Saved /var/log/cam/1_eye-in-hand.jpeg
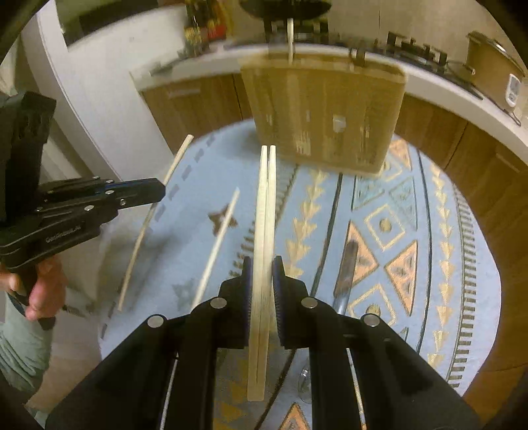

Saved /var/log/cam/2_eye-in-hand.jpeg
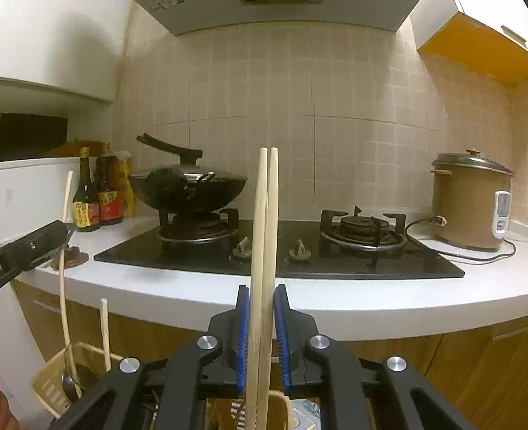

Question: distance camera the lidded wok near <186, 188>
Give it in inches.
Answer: 18.9 inches.

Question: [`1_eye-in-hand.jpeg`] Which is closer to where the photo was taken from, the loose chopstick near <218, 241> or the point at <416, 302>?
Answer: The point at <416, 302>, it seems.

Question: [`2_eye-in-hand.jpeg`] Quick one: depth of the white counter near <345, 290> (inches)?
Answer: 12.8 inches, roughly.

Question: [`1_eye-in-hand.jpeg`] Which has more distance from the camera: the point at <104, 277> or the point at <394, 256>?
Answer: The more distant is the point at <104, 277>.

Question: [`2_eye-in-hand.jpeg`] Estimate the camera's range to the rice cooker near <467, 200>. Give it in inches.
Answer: Its depth is about 18.8 inches.

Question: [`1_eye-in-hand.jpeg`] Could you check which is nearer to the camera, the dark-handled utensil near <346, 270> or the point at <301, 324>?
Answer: Should be the point at <301, 324>.

